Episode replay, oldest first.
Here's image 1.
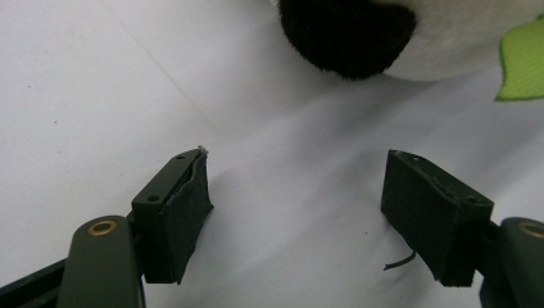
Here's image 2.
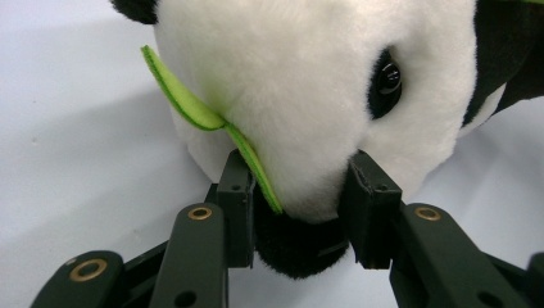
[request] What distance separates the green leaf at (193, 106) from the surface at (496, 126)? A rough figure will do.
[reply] approx. 34 cm
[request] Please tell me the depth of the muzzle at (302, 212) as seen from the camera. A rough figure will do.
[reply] approx. 10 cm
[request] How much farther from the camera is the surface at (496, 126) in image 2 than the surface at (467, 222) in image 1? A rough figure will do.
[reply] 23 cm
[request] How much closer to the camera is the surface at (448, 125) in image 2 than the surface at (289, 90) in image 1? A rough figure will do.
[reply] 2 cm
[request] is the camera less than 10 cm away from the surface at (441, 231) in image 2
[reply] yes
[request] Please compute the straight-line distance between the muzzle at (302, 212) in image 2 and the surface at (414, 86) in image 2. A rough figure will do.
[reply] approx. 7 cm
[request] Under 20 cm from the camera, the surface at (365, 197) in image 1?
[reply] yes
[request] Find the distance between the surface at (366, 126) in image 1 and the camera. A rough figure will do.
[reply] approx. 14 cm
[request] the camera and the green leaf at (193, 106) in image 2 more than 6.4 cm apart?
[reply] yes
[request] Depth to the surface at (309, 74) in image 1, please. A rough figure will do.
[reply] approx. 15 cm
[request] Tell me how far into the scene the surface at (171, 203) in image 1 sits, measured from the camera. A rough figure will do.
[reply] approx. 7 cm
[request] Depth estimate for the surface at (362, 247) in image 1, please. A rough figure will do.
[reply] approx. 11 cm
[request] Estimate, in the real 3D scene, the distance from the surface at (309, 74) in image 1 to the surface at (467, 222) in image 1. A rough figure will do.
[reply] approx. 11 cm
